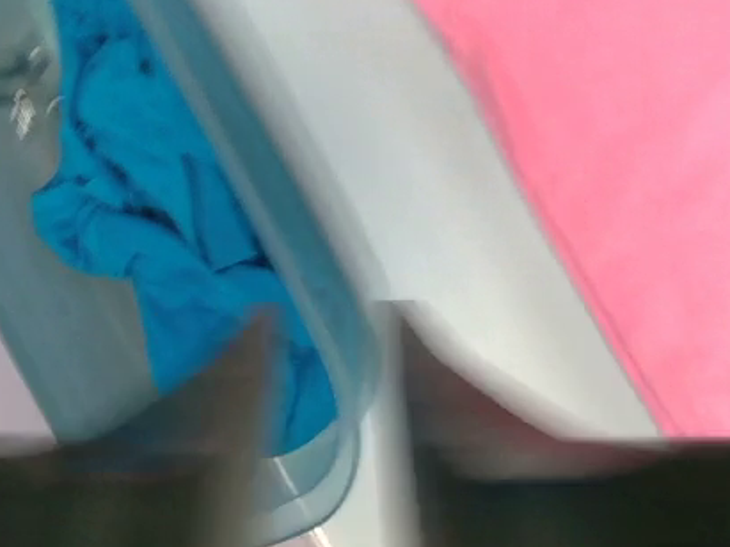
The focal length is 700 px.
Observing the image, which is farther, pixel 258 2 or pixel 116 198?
pixel 116 198

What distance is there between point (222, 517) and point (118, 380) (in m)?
0.44

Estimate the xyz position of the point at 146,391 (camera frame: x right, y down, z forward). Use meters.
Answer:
(-0.151, 0.081, 0.476)

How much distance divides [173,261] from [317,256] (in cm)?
9.6

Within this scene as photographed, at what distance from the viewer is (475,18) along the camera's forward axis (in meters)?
0.30

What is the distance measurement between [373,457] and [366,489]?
0.03 metres

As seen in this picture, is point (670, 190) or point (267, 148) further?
point (267, 148)

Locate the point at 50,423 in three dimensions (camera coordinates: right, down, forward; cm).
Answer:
(-20.5, 9.8, 44.7)

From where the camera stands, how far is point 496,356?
0.35m

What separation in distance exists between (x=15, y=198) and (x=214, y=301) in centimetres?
19.5

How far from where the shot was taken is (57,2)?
39.5 cm

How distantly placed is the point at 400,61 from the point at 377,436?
20.9 centimetres

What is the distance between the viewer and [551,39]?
0.28m

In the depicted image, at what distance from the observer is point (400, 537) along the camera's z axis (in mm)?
81

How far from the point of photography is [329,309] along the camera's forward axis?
1.120ft

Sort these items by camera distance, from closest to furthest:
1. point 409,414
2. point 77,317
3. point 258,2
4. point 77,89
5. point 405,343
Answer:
point 409,414 < point 405,343 < point 258,2 < point 77,89 < point 77,317

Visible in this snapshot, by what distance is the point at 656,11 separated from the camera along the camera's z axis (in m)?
0.26

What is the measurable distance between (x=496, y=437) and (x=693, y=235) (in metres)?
0.23

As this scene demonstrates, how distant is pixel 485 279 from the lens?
1.104ft

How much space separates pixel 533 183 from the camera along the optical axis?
0.31m

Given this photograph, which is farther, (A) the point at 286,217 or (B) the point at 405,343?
(A) the point at 286,217

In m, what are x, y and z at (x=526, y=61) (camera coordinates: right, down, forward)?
(0.068, -0.090, 0.292)

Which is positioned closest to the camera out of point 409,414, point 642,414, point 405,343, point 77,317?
point 409,414
